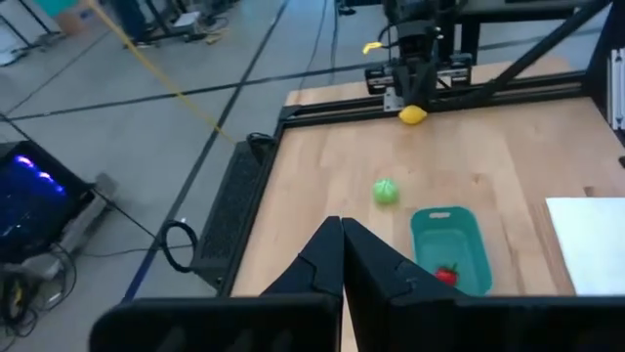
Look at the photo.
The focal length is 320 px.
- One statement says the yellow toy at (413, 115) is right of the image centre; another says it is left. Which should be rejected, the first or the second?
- The second.
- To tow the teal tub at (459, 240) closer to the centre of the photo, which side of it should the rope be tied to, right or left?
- Left.
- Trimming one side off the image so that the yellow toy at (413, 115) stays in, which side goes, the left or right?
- Left.
